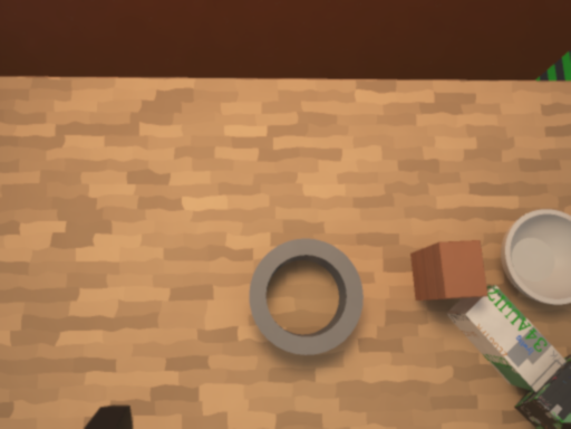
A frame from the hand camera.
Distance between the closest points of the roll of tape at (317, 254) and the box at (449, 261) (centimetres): 6.4
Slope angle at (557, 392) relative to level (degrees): 21
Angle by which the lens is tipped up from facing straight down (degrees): 12
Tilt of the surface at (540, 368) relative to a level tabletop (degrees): 0
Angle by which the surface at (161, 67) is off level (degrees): 90
